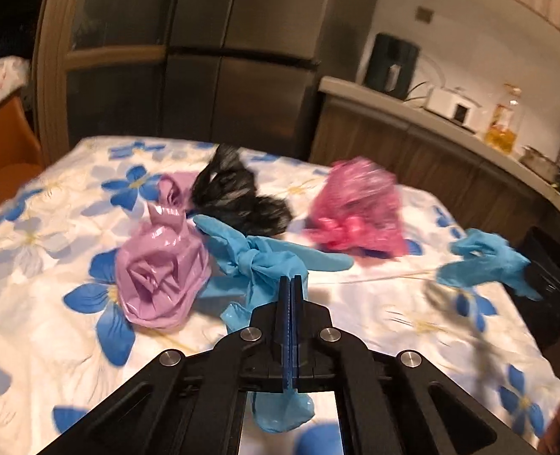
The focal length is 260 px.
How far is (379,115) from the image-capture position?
0.79 metres

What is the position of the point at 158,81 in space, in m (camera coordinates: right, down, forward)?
(-0.609, -0.711, 1.016)

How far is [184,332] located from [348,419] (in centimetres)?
13.9

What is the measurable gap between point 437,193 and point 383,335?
0.81m

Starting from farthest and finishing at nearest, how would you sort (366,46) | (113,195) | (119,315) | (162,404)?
(366,46), (113,195), (119,315), (162,404)

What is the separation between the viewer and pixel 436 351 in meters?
0.18

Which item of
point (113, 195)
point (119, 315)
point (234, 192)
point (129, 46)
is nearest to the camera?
point (119, 315)

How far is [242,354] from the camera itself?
72 mm

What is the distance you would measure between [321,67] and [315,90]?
0.09 metres

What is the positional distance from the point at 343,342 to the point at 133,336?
0.14m

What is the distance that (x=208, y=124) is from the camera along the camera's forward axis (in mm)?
970

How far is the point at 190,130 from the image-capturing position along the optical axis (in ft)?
3.37

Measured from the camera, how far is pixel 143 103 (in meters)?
1.03

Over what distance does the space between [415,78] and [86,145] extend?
142.4 cm

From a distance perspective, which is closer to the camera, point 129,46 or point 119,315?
point 119,315

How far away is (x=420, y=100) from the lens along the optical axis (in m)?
1.04

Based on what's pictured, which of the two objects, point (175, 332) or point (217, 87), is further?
point (217, 87)

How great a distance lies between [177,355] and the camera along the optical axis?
0.225 ft

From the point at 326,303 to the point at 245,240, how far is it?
9.5 centimetres

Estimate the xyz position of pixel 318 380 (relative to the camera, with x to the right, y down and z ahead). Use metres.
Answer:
(0.011, 0.046, 0.067)

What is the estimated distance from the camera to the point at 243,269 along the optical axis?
0.15 m

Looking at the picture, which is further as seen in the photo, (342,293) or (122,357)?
(342,293)

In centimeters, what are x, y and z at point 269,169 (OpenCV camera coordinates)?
(-1.6, -9.1, 40.1)
